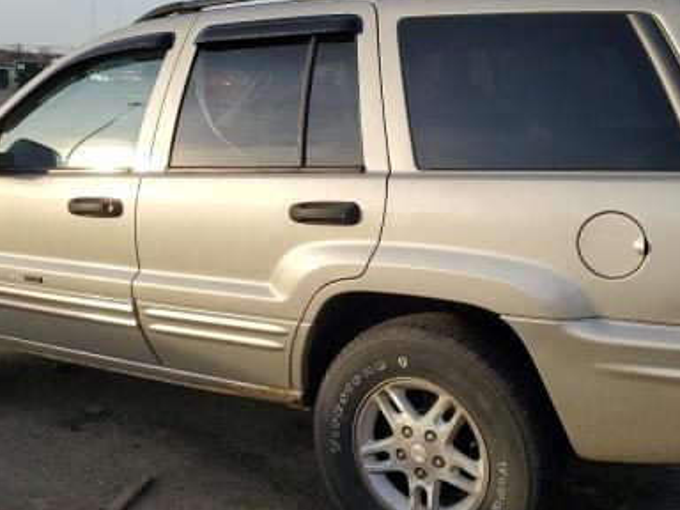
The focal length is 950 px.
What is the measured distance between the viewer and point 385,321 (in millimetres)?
3164

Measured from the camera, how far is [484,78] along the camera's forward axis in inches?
118

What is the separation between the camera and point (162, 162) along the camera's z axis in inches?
141

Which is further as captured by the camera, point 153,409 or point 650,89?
point 153,409

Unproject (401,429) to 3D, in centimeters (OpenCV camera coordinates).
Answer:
(20, 56, 306)

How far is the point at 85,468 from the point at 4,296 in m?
0.83

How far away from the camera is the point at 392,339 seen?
3.00m

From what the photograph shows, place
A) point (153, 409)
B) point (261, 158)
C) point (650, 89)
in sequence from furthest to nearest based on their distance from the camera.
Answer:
point (153, 409), point (261, 158), point (650, 89)

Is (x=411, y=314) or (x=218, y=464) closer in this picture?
(x=411, y=314)

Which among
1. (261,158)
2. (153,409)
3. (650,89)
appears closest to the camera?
(650,89)

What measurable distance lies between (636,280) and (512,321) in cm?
38

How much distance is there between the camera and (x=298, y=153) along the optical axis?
3.30 m

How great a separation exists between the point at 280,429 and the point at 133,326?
957mm

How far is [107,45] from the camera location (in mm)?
3934

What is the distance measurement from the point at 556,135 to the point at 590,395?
2.54ft

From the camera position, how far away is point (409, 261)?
9.62 ft

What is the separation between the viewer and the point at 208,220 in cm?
340

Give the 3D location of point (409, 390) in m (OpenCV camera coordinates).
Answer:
(0.23, 0.44, 3.09)

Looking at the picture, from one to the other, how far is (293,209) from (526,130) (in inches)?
32.4

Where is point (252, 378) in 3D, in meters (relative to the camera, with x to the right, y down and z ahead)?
(-0.32, 0.45, 3.48)

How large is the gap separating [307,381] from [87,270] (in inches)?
41.5

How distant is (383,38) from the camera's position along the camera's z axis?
10.5 feet
